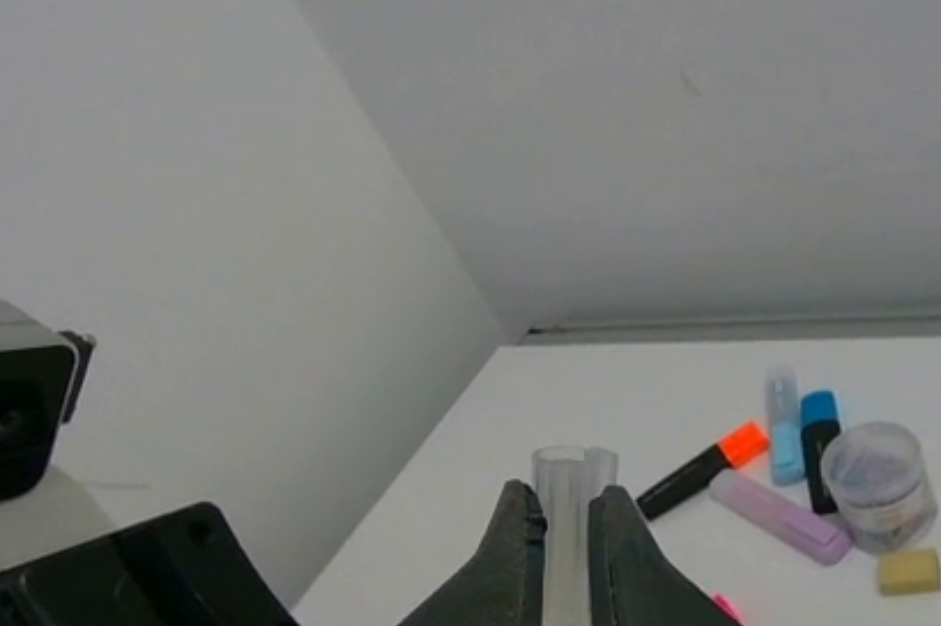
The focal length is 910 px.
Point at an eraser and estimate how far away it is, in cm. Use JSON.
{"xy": [905, 574], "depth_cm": 51.1}
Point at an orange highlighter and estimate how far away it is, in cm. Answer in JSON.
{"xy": [746, 443], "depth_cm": 65.7}
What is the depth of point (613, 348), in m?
0.865
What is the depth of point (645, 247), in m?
0.877
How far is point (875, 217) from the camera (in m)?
0.722
